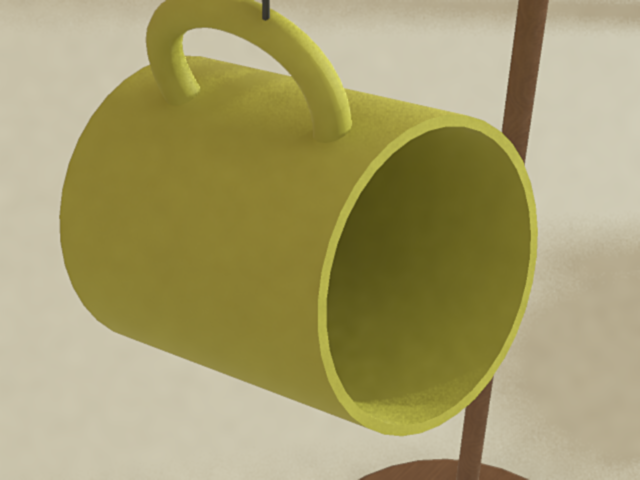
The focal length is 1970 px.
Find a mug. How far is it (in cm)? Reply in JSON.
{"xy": [262, 209], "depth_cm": 49.6}
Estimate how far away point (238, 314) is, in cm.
50.4
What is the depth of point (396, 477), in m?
0.948
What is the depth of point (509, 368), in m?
1.006
